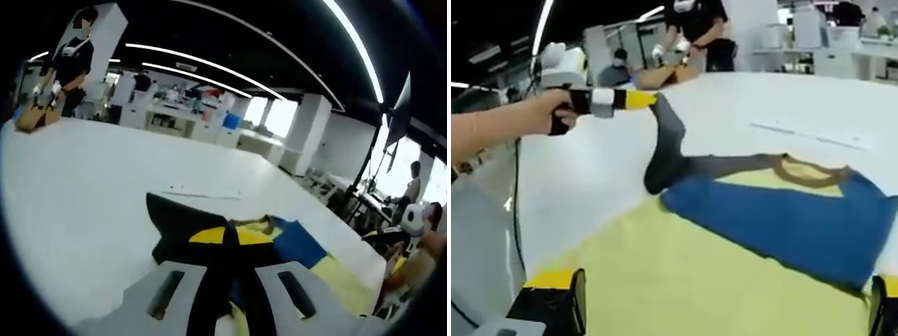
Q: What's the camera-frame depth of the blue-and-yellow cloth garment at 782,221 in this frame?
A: It's 11.0 inches away.
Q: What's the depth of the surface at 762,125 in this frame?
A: It's 22.2 inches away.
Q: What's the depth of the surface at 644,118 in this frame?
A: It's 34.0 inches away.
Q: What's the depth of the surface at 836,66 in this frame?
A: It's 71.7 inches away.
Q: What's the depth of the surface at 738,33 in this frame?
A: It's 99.6 inches away.
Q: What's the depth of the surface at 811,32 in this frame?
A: It's 75.3 inches away.
